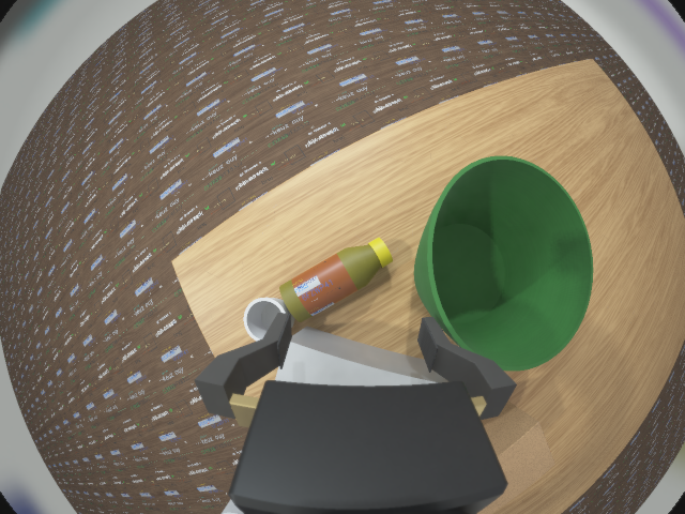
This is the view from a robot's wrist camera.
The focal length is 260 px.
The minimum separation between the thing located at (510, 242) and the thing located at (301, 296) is 2.3 cm.
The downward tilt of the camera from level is 82 deg.
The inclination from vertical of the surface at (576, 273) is 6 deg.
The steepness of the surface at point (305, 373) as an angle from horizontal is 0 deg.
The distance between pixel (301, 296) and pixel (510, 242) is 24.1 cm.
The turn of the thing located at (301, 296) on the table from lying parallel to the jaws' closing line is 32 deg.
